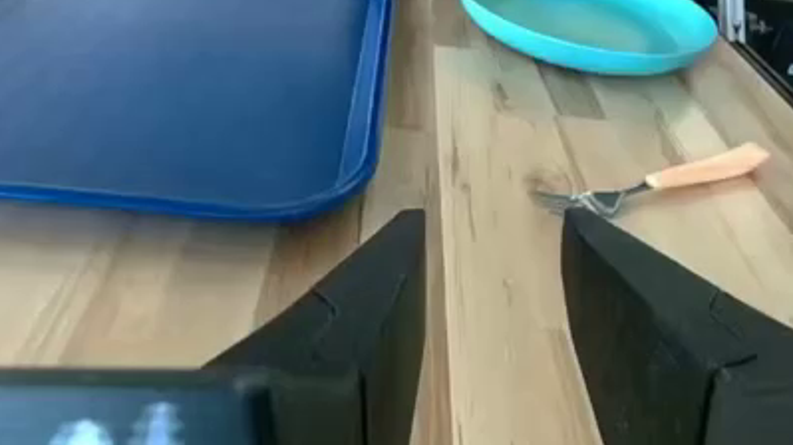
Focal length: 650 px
How far to the side of the end effector does the tray at (102, 64) lie? A rough figure will do. Answer: Left by 25 cm
Report the depth value at the tray at (102, 64). A rough figure will do. Answer: 46 cm
